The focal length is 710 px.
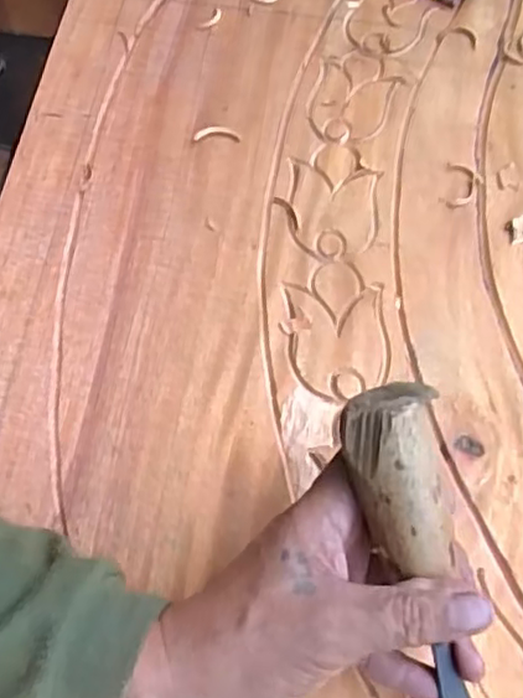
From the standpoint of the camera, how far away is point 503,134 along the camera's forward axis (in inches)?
20.00

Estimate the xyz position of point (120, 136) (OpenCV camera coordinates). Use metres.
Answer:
(-0.101, -0.153, 0.491)

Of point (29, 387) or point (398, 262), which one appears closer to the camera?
point (29, 387)

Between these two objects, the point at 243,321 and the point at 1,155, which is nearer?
the point at 243,321

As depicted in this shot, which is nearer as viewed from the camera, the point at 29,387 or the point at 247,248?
the point at 29,387

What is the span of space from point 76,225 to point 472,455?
11.25 inches

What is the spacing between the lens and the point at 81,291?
44.4 centimetres

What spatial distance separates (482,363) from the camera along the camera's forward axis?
17.20 inches

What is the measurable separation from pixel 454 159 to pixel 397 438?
26.8cm

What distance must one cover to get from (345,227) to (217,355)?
12.5 centimetres

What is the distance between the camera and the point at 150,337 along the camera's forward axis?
1.429ft

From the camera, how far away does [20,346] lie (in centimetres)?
42.6

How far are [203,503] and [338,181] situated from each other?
9.33 inches

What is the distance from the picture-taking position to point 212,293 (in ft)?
1.47

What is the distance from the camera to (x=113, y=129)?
0.49 metres

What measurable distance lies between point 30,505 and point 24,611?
101 mm

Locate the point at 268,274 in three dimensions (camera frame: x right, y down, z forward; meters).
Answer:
(0.004, -0.049, 0.454)

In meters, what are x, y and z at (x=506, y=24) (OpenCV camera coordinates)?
(0.193, -0.258, 0.547)

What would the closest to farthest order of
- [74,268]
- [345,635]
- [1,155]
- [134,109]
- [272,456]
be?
1. [345,635]
2. [272,456]
3. [74,268]
4. [134,109]
5. [1,155]

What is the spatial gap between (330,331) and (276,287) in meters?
0.04

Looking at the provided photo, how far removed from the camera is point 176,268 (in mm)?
453

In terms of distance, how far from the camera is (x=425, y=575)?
31.4 centimetres

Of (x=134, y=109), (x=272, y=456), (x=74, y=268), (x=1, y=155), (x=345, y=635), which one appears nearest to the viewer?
(x=345, y=635)
